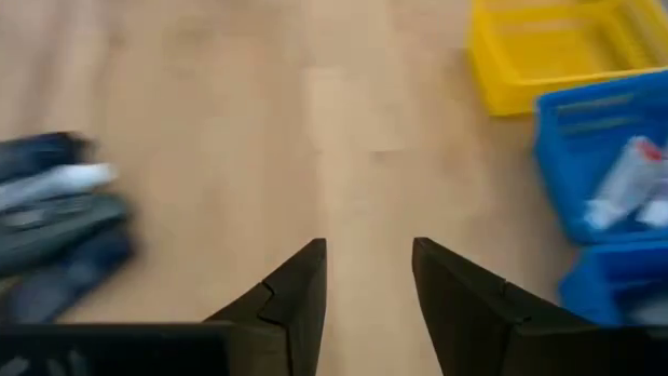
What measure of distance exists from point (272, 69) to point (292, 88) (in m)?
0.03

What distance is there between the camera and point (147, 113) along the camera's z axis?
31.1 cm

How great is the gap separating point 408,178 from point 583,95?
138 millimetres

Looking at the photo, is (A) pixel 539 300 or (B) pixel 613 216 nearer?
(A) pixel 539 300

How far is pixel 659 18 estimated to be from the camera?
284 mm

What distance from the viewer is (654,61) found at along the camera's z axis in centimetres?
29.0

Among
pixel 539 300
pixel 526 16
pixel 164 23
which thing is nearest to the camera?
pixel 539 300

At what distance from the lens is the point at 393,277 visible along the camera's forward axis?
0.25 metres

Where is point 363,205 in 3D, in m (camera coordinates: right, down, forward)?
(0.023, 0.014, 0.273)

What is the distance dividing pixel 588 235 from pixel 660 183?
97 millimetres

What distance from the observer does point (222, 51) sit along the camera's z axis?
343 mm

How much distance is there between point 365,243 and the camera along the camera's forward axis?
26.1cm

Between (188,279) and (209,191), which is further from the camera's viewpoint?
(209,191)

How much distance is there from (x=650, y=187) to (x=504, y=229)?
113 millimetres

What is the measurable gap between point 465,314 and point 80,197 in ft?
0.91

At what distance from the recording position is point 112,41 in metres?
0.35

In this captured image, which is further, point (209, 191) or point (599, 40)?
point (599, 40)

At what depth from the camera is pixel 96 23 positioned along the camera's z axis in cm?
36.1

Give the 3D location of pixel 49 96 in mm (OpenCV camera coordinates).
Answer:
(-261, -83, 319)

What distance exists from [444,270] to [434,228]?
7.52 inches

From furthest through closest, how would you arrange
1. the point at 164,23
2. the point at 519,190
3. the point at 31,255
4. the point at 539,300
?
1. the point at 164,23
2. the point at 519,190
3. the point at 31,255
4. the point at 539,300

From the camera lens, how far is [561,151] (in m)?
0.24

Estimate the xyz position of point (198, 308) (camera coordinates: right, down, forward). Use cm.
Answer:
(-9.4, 8.3, 24.0)
